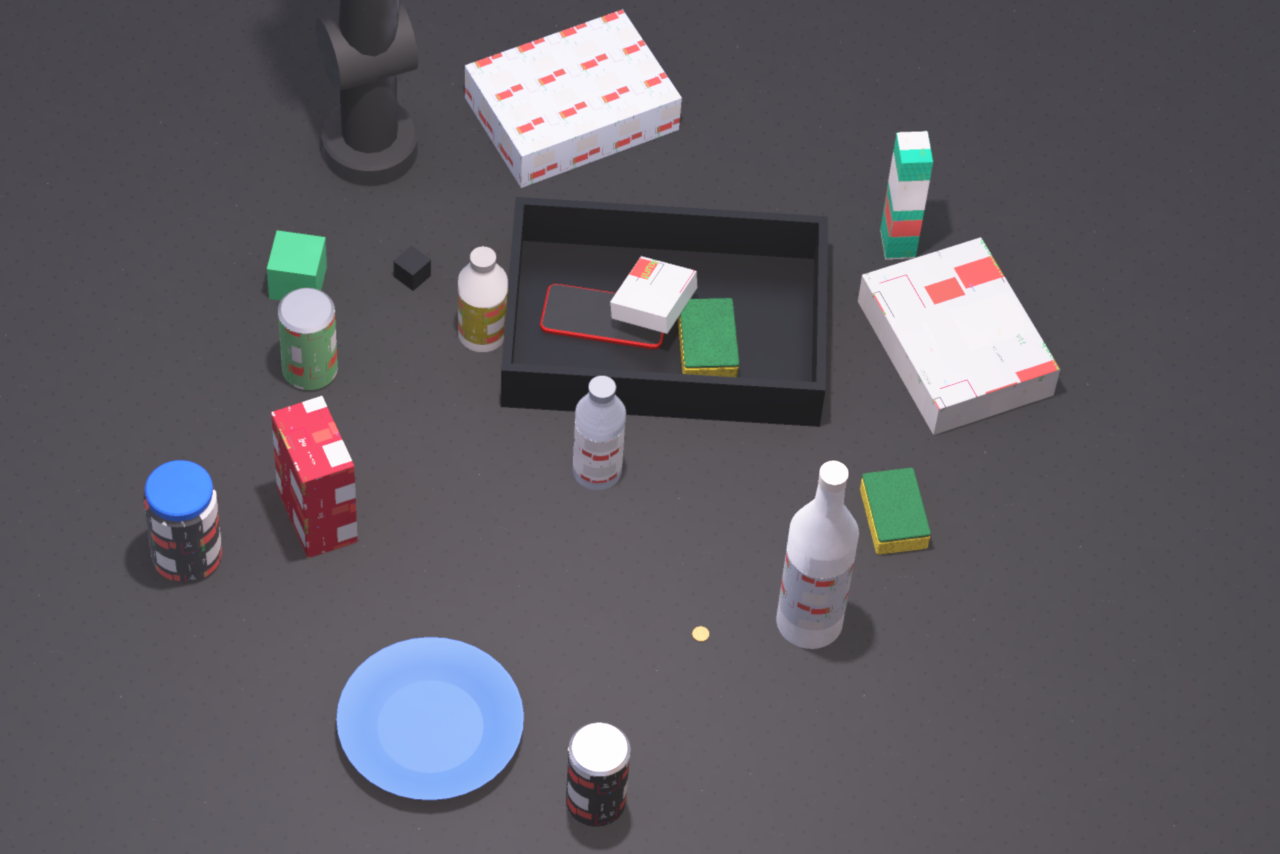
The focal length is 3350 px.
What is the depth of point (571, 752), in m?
3.572
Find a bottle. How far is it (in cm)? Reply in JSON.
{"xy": [599, 436], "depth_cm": 381.9}
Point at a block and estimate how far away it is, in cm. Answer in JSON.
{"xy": [296, 263], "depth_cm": 400.5}
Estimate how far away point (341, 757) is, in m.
3.692
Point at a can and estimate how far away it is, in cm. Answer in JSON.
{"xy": [597, 774], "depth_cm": 355.9}
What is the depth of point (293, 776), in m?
3.676
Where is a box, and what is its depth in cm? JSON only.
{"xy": [654, 294], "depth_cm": 399.5}
